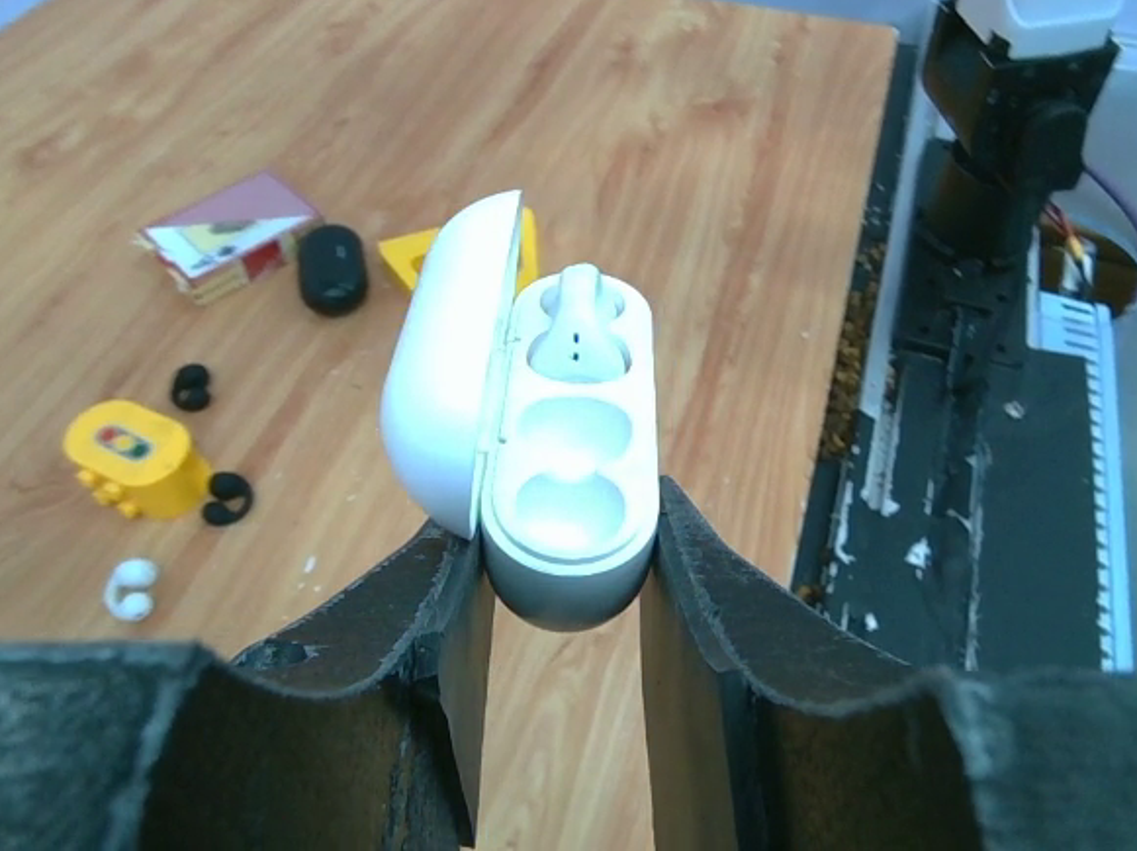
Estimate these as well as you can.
**Question:** Along its longest axis, how long is the yellow toy block at <145, 470>? (in centimetres)
**Answer:** A ruler laid along the yellow toy block at <145, 470> would read about 7.0 centimetres.

**Question:** Tell me the distance from the viewpoint to the black earbud at <231, 490>. (in centimetres)
**Answer:** The camera is separated from the black earbud at <231, 490> by 40.4 centimetres.

**Question:** I'd like to know the width of the yellow toy block at <145, 470>. (in centimetres)
**Answer:** The yellow toy block at <145, 470> is roughly 4.6 centimetres across.

**Question:** What's the z-distance of the white charging case from the camera? (in centimetres)
**Answer:** From the viewpoint of this photo, the white charging case is 11.7 centimetres away.

